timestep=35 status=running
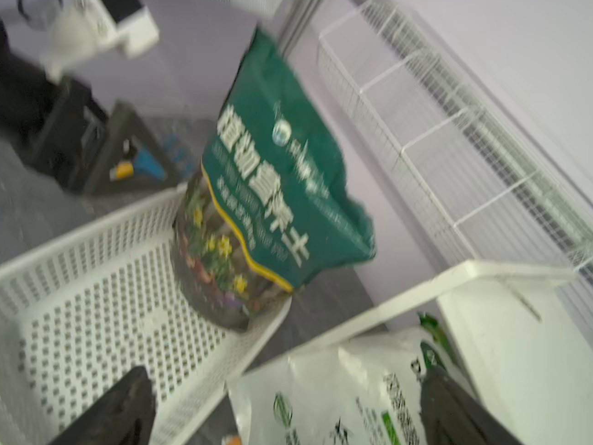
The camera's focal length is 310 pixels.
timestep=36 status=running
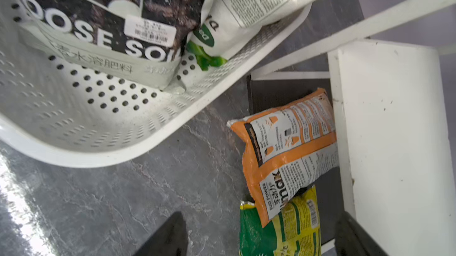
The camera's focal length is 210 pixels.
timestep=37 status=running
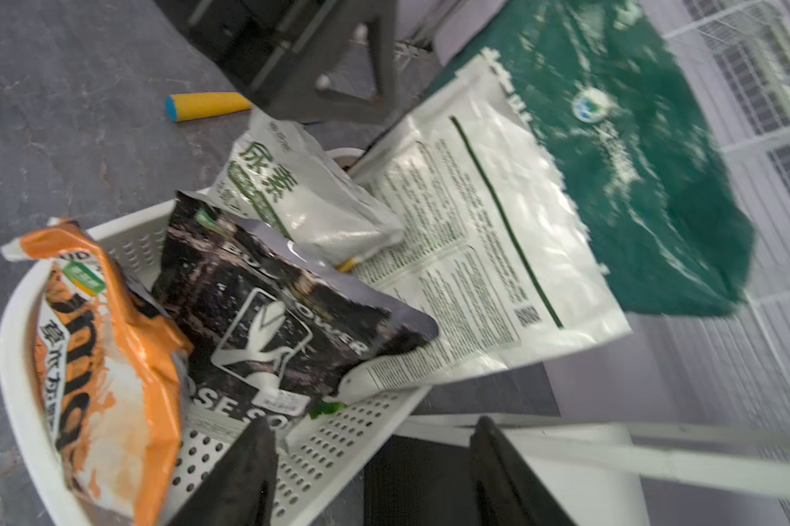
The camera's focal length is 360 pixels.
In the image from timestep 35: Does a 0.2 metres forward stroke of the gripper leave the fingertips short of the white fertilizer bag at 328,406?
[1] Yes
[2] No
2
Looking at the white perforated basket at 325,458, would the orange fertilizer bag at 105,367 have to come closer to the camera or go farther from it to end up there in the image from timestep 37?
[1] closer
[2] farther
2
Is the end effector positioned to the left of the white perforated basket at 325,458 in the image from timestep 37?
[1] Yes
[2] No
2
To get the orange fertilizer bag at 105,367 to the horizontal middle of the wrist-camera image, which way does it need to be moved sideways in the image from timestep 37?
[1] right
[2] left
1
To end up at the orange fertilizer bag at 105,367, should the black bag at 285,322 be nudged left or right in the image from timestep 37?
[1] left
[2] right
1
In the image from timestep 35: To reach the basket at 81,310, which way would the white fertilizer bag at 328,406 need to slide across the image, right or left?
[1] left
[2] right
1
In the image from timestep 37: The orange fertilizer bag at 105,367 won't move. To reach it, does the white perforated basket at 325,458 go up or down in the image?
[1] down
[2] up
2
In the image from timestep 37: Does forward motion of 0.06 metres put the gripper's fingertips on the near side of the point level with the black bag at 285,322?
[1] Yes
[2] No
1
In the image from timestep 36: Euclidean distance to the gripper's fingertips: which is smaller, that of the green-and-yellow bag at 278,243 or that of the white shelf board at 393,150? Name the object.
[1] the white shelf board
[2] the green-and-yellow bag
1
